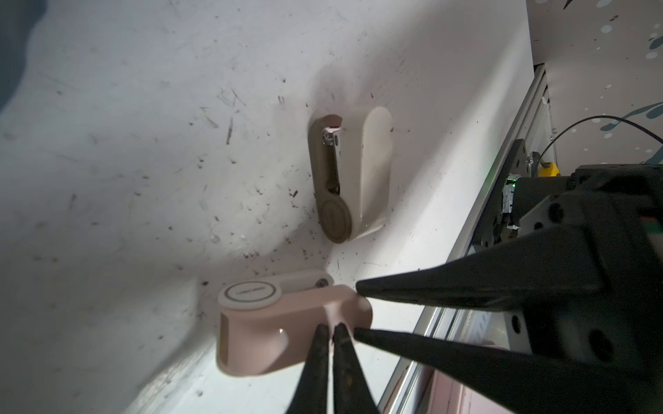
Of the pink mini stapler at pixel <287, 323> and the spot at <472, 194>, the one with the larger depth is the spot at <472, 194>.
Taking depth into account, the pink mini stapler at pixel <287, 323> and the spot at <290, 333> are 4 mm apart.
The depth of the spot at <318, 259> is 139 mm.
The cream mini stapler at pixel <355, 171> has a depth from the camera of 109 mm.
